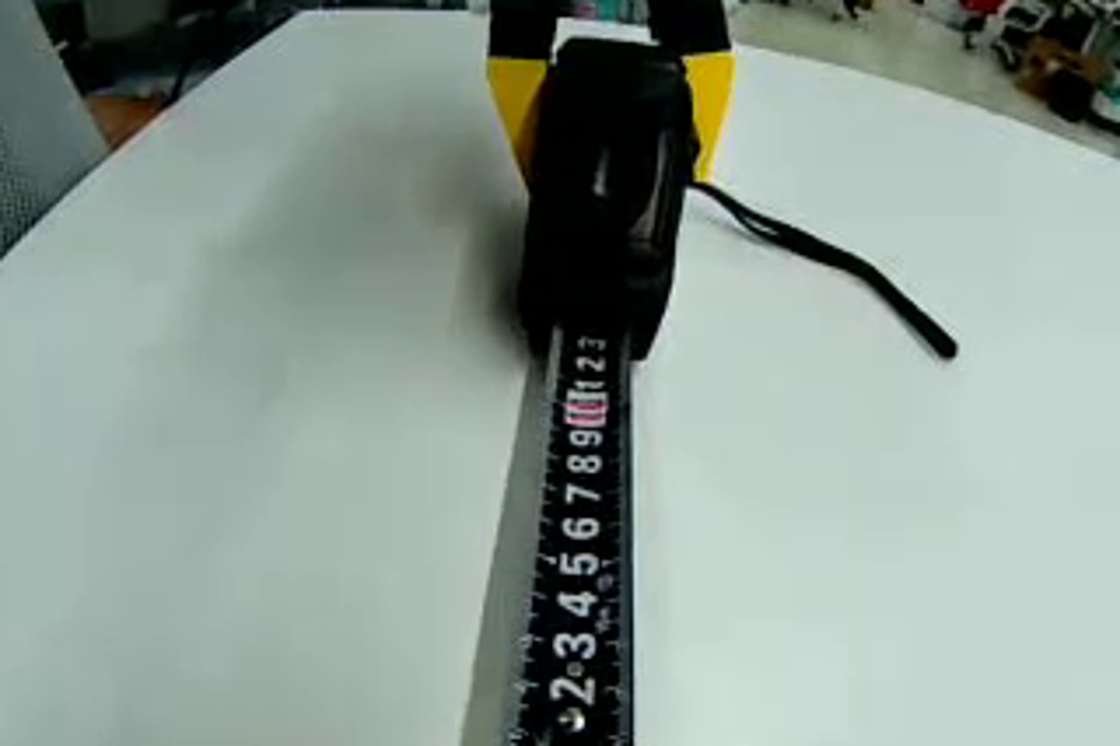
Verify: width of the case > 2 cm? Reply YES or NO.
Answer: YES
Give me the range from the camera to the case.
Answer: The depth is 19.9 cm.
